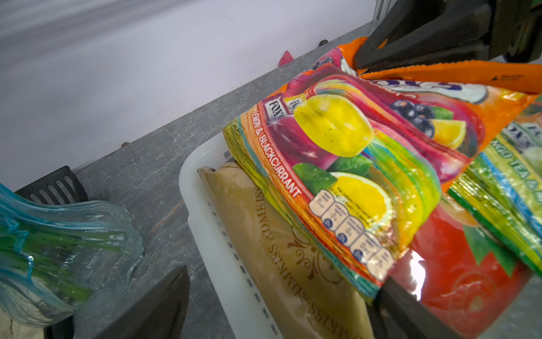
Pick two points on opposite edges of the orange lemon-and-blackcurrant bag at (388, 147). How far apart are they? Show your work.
True size ~ 10.6 cm
Endpoints: (299, 74), (442, 191)
Size in the image = sqrt((442 - 299)**2 + (191 - 74)**2) = 185 px
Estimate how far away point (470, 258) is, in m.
0.104
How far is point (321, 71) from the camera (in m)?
0.131
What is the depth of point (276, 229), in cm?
12.4
